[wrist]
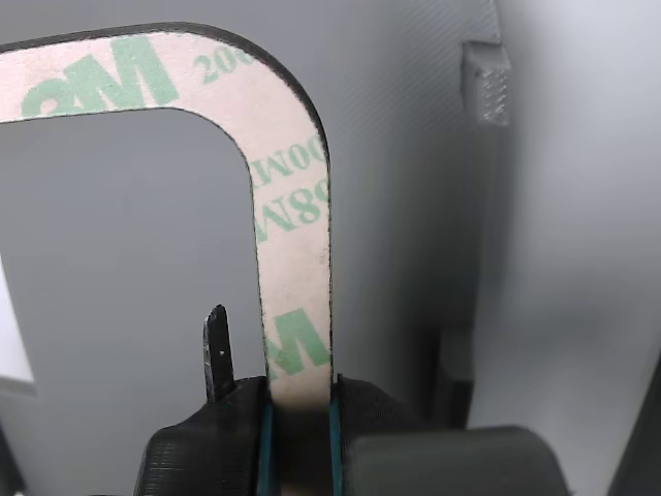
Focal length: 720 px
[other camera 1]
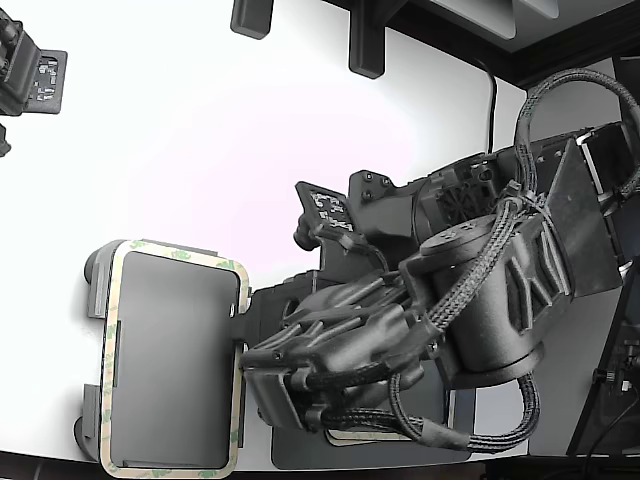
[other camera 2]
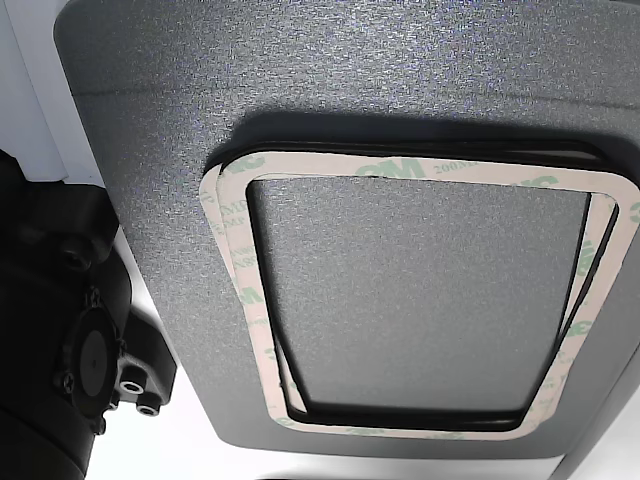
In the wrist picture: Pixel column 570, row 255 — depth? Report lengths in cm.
22.4 cm
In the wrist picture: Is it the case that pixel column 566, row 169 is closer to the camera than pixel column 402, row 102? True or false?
false
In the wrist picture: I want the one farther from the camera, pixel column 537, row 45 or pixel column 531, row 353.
pixel column 531, row 353
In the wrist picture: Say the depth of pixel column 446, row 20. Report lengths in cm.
14.2 cm
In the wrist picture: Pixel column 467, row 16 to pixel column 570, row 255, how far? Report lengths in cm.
10.8 cm
